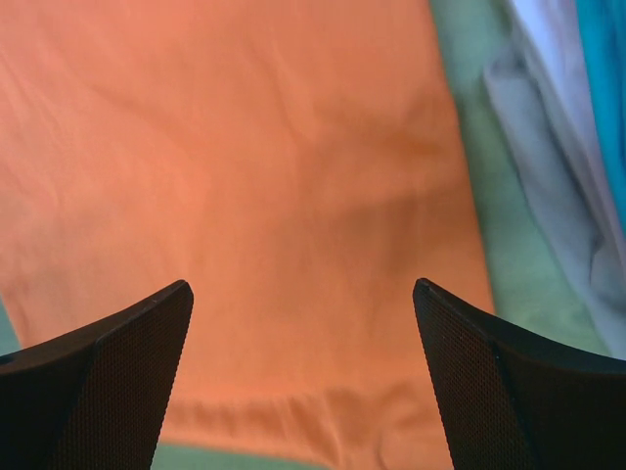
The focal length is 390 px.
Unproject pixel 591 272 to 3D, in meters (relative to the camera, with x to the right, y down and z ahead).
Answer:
(0.125, 0.016, 0.173)

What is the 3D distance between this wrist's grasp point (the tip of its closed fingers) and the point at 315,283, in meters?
0.10

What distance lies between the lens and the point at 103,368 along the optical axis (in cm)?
8.8

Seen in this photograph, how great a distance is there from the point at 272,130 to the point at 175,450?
1.069ft

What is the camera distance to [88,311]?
0.35 metres

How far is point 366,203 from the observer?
21.6cm

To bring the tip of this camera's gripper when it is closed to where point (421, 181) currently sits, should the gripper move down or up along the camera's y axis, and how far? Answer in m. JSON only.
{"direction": "up", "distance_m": 0.049}

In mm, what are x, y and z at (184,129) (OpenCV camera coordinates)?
(-85, -69, 246)

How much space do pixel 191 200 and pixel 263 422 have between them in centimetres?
18.5

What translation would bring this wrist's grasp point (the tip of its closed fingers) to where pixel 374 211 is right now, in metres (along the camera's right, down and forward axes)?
(0.039, -0.034, 0.067)

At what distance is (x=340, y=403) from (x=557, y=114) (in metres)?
0.22

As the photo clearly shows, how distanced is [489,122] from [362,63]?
69 millimetres

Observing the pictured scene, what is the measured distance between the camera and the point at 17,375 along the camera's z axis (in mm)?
64

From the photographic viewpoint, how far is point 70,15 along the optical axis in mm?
251

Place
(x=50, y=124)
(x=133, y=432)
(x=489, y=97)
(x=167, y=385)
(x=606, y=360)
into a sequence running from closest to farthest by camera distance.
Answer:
1. (x=606, y=360)
2. (x=133, y=432)
3. (x=167, y=385)
4. (x=489, y=97)
5. (x=50, y=124)

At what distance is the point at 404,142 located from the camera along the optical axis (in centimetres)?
19.8

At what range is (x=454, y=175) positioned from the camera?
194 millimetres

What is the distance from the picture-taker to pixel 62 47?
0.862 ft

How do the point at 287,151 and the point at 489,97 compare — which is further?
the point at 287,151

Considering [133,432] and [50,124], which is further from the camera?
[50,124]

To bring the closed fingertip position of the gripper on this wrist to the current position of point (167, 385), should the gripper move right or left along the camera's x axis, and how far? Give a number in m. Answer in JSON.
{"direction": "left", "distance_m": 0.043}

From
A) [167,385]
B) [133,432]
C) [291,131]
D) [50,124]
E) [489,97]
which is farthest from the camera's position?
[50,124]

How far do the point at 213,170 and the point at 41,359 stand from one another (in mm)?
185

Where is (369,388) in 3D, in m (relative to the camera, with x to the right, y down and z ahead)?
(0.036, 0.101, 0.256)

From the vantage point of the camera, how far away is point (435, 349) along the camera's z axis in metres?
0.12

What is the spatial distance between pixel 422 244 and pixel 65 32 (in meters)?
0.27

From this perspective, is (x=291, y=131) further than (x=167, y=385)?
Yes
